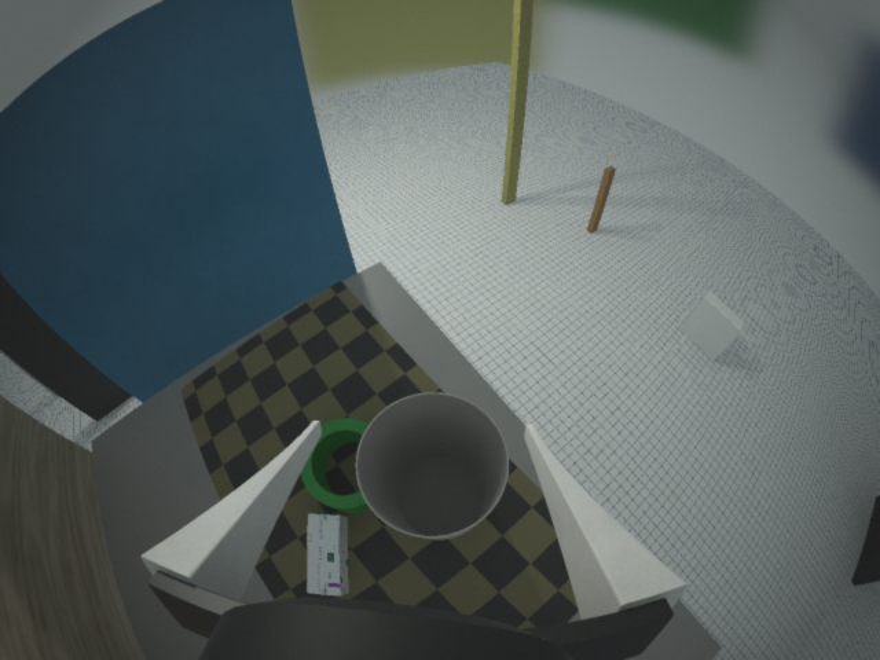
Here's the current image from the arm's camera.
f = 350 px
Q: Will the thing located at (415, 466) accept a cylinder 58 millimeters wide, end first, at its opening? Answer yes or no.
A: Yes.
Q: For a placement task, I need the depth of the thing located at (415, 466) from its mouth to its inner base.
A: 178 millimeters.
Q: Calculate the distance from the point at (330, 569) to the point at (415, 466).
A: 158 millimeters.
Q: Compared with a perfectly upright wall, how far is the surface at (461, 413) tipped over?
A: 0°.
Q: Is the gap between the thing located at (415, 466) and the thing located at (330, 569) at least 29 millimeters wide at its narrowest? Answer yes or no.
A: Yes.
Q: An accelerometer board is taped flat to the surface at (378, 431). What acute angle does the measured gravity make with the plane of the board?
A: 0°.
